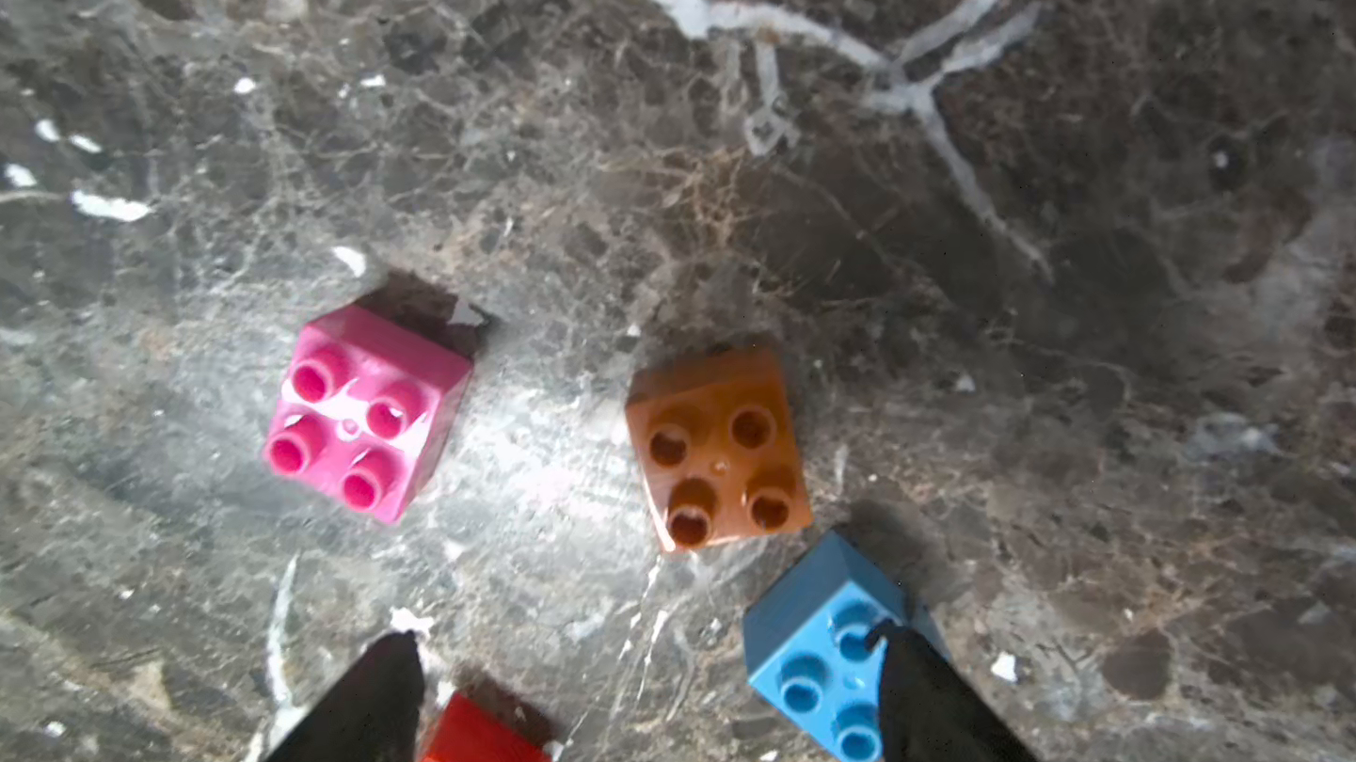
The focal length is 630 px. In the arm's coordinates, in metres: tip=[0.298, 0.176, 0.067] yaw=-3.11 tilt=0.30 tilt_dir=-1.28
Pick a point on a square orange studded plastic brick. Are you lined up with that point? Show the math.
Square orange studded plastic brick: pixel (705, 406)
Going straight down, the gripper lands at: (653, 542)
Offset right in the image ≈ 0.010 m
Offset up in the image ≈ 0.025 m
Image right, in the arm's axes = (cos(yaw), sin(yaw)) = (cos(-3.11), sin(-3.11)) = (-1.000, -0.032)
Image up, in the arm's axes = (-sin(yaw), cos(yaw)) = (0.032, -1.000)
Move = offset right × image right + offset up × image up = 0.010 × (-1.000, -0.032) + 0.025 × (0.032, -1.000) = (-0.009, -0.025) m
New position = tip + move = (0.298, 0.176) + (-0.009, -0.025) = (0.289, 0.151) m
Distance to move = √((-0.009)² + (-0.025)²) = 0.027 m
Lined up (within 0.02 m)? 0.027 ≥ 0.02, so no
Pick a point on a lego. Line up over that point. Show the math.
Lego: pixel (373, 387)
Going straight down, the gripper lands at: (653, 542)
Offset right in the image ≈ -0.058 m
Offset up in the image ≈ 0.027 m
Image right, in the arm's axes = (cos(yaw), sin(yaw)) = (cos(-3.11), sin(-3.11)) = (-1.000, -0.032)
Image up, in the arm's axes = (-sin(yaw), cos(yaw)) = (0.032, -1.000)
Move = offset right × image right + offset up × image up = -0.058 × (-1.000, -0.032) + 0.027 × (0.032, -1.000) = (0.059, -0.025) m
New position = tip + move = (0.298, 0.176) + (0.059, -0.025) = (0.357, 0.151) m
Distance to move = √(0.059² + (-0.025)²) = 0.064 m
Lined up before the move (within 0.02 m)? 0.064 ≥ 0.02, so no
